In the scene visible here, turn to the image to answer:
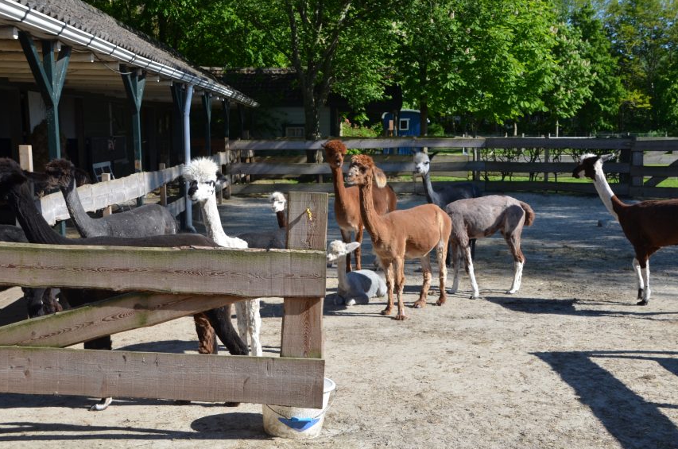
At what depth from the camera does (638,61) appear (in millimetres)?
48364

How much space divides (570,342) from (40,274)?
4872 millimetres

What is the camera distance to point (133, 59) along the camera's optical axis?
8.94 metres

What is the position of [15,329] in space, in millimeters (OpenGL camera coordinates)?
(-1653, -536, -3662)

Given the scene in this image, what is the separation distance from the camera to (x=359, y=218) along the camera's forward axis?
8793 mm

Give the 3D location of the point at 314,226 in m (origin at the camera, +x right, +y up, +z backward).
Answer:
(-0.12, -0.01, -3.64)

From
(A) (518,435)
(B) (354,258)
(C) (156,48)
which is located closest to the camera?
(A) (518,435)

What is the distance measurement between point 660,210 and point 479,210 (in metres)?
2.10

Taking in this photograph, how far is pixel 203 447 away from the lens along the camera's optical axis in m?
4.10

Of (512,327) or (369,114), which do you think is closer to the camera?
(512,327)

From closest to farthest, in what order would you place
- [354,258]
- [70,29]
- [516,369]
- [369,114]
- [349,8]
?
1. [516,369]
2. [70,29]
3. [354,258]
4. [349,8]
5. [369,114]

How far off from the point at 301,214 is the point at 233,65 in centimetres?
2331

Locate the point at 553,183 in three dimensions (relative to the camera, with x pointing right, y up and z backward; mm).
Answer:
(6126, 1178, -20551)

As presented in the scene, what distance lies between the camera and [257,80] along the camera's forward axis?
27.7 m

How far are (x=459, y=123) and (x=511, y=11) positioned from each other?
806 inches

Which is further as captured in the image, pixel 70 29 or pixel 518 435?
pixel 70 29

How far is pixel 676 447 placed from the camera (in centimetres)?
426

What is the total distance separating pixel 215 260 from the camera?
3512mm

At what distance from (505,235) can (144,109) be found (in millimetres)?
16741

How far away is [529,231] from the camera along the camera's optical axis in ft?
45.9

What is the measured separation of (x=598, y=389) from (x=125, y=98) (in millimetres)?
16423

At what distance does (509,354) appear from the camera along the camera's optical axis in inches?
247

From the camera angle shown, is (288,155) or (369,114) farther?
(369,114)
